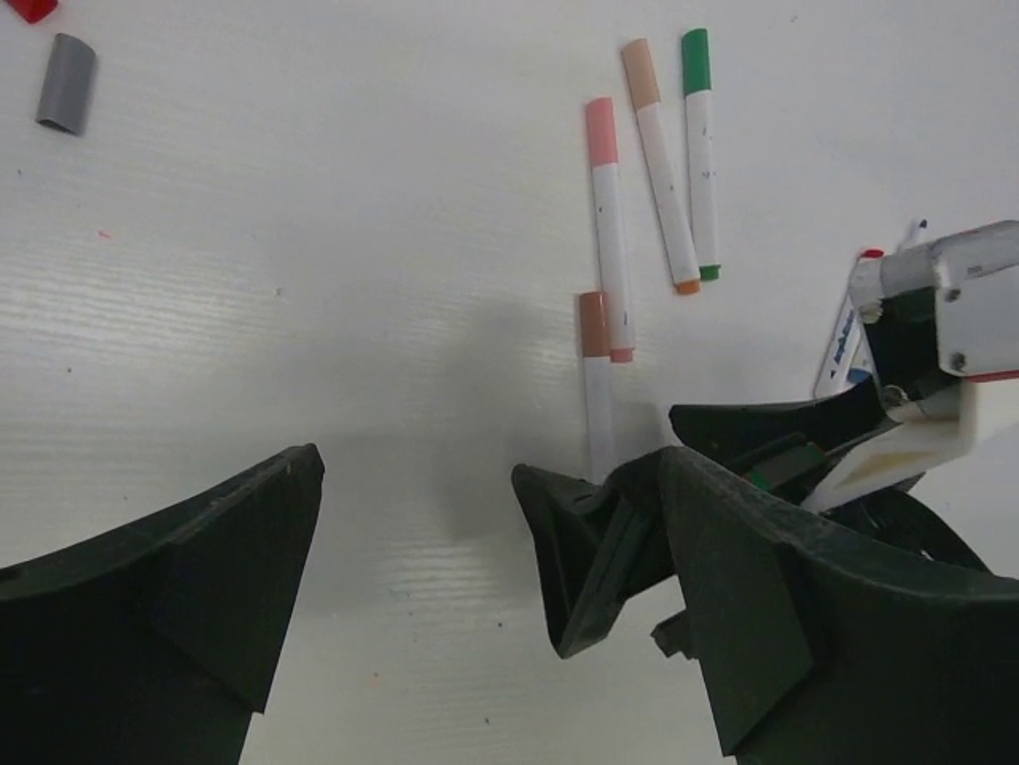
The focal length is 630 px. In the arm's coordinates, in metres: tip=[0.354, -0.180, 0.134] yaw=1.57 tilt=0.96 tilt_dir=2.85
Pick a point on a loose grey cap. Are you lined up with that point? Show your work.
Loose grey cap: at (67, 83)
Where the gripper would land if lowered straight down: (391, 433)
Offset right in the picture ~ -0.112 m
Offset up in the picture ~ 0.123 m
Picture right, in the arm's axes = (cos(yaw), sin(yaw)) = (cos(1.57), sin(1.57)) = (0.001, 1.000)
Picture up, in the arm's axes = (-sin(yaw), cos(yaw)) = (-1.000, 0.001)
Move = offset right * picture right + offset up * picture up = -0.112 * (0.001, 1.000) + 0.123 * (-1.000, 0.001) = (-0.123, -0.112) m
Goal = tip + move = (0.354, -0.180) + (-0.123, -0.112) = (0.231, -0.292) m
Distance to move = sqrt((-0.123)**2 + (-0.112)**2) = 0.166 m
Lined up (within 0.02 m)? 0.166 >= 0.02, so no
